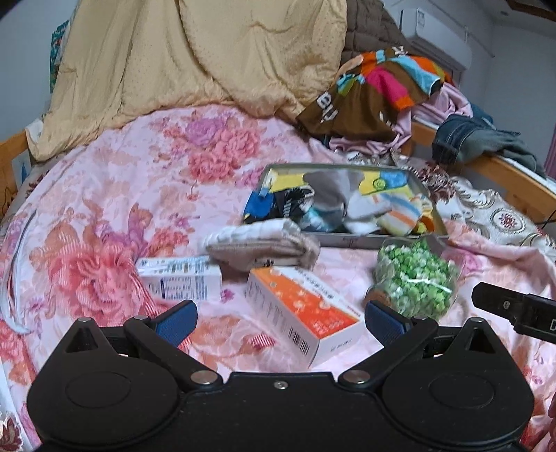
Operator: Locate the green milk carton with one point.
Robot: This photo doesn't show any green milk carton.
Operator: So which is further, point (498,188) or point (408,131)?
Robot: Point (408,131) is further away.
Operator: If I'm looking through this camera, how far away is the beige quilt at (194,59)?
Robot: About 77.5cm from the camera.
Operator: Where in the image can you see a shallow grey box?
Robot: (347,241)
